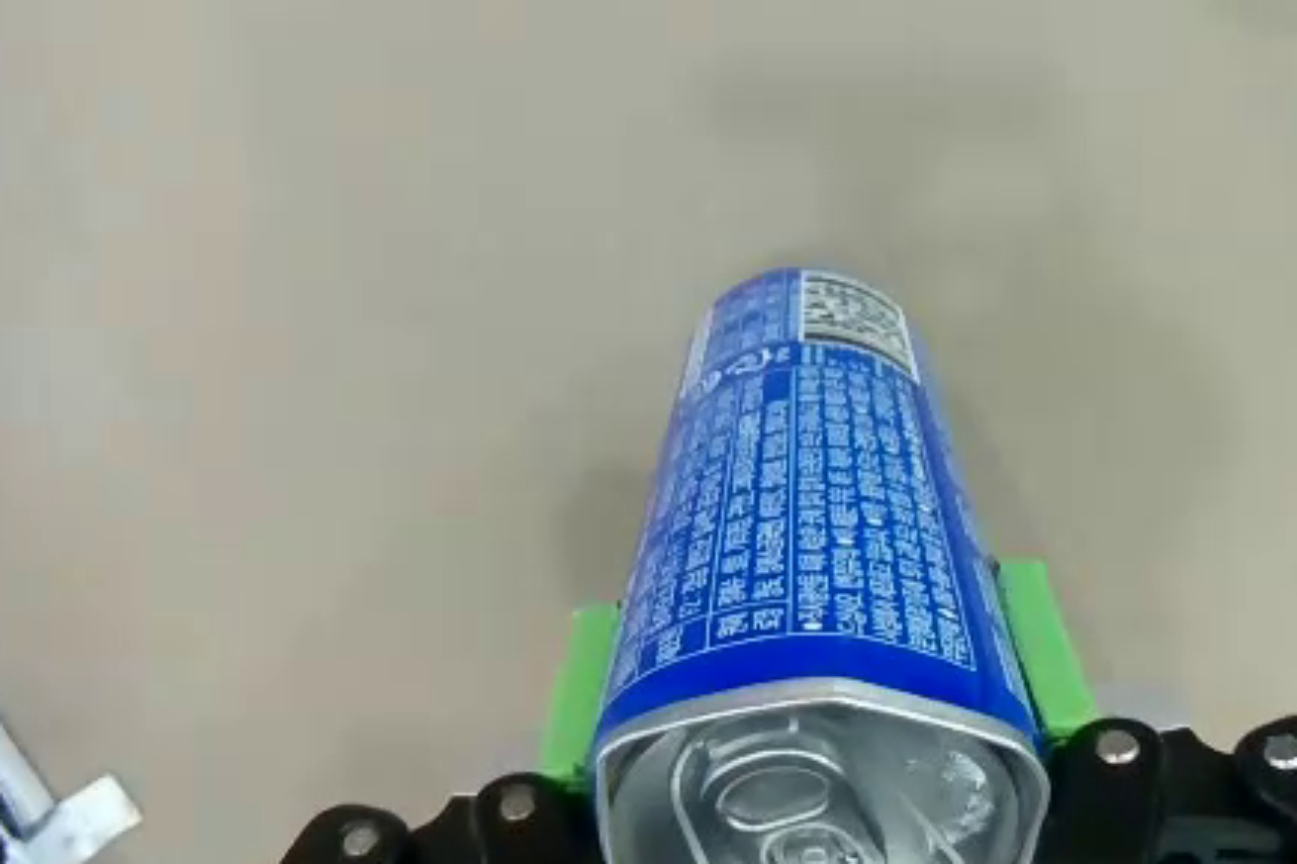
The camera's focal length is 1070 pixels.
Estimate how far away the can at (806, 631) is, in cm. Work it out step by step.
Real size ~ 4.5 cm
Endpoints: (611, 662), (998, 601)
Apparent size = sqrt((998 - 611)**2 + (662 - 601)**2) = 392 px
Depth = focal length * real size / apparent size = 1070 * 4.5 / 392 = 12.3 cm
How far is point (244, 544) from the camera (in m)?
0.256
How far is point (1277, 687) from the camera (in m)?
0.259
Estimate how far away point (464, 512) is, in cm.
25.5
